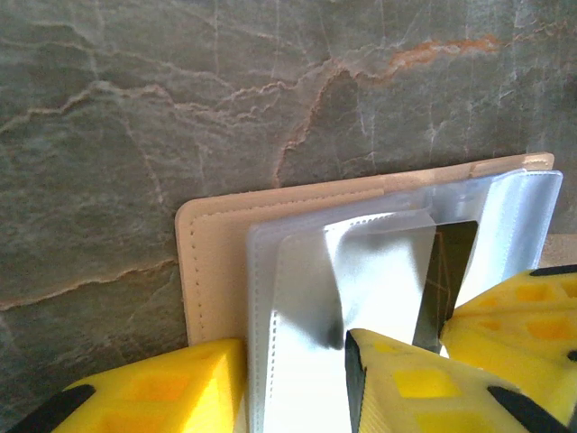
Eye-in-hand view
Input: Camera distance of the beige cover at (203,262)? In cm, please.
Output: 8.3
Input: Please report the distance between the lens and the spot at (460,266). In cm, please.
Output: 11.6
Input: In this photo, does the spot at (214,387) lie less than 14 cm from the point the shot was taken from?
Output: Yes.
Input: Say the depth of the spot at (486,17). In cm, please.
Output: 11.6
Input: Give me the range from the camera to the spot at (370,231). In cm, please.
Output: 9.9
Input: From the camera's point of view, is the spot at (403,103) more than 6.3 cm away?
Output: Yes.
